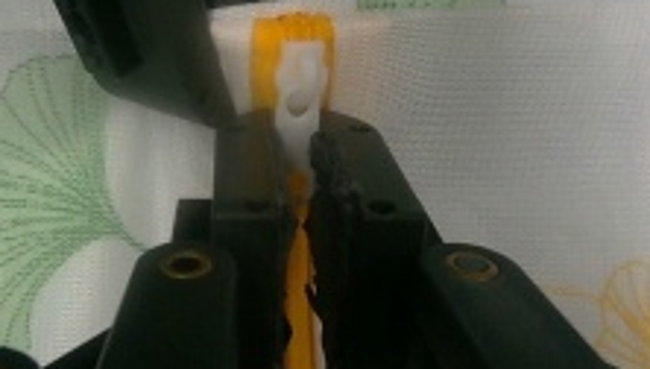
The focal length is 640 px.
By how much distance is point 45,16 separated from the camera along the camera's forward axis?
116 mm

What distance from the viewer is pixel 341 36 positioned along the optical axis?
107mm

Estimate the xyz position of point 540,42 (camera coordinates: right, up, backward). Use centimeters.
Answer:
(4.4, 3.0, -13.8)

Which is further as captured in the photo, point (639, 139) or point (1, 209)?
point (639, 139)

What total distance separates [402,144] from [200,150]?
4.3cm

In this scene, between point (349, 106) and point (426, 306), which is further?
point (349, 106)

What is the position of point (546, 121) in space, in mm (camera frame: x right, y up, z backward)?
(44, 13, -137)

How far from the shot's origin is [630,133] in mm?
141

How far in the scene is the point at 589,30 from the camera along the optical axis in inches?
5.53

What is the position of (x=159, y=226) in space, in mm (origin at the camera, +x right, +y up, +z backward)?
(-31, -8, -118)

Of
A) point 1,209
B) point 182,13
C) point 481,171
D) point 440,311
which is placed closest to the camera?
point 440,311

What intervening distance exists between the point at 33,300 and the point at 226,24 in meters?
0.066

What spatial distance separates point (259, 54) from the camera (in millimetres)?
85

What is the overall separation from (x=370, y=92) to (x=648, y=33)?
62 millimetres

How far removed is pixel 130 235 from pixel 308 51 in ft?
0.178

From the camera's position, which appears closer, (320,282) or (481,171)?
(320,282)

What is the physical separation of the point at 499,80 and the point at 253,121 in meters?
0.067

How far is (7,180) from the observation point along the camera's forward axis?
0.372ft

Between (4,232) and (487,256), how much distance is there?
8.6cm

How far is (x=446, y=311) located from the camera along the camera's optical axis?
2.59 inches

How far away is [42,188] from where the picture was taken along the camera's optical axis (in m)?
0.115

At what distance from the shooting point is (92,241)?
0.380 ft

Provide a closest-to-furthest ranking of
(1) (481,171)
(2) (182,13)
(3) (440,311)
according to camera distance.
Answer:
(3) (440,311) < (2) (182,13) < (1) (481,171)
